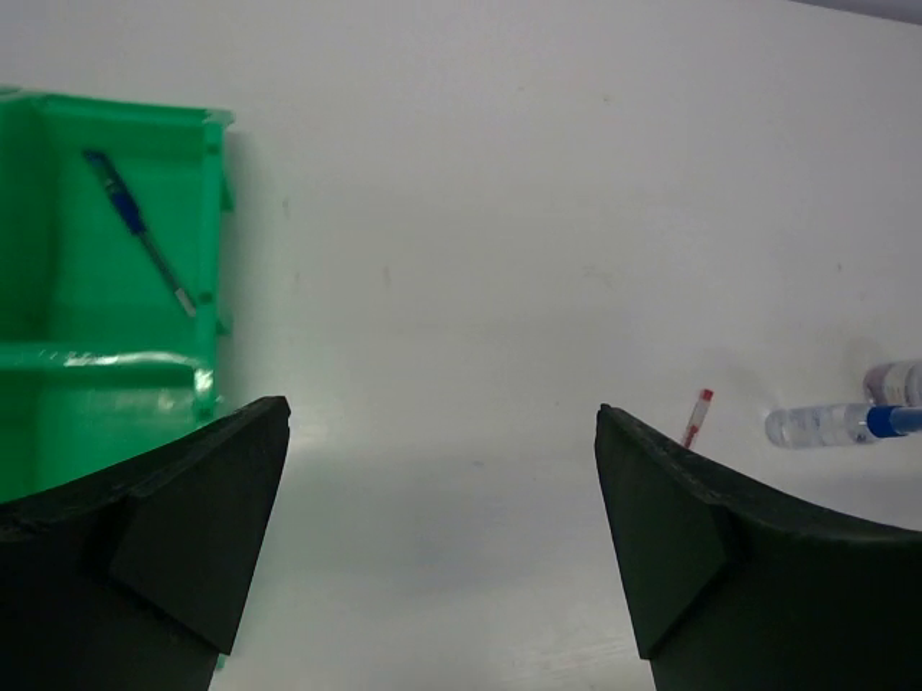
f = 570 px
The blue pen sideways from the fingers: how far?
A) left by 0.221 m
B) right by 0.221 m

A)

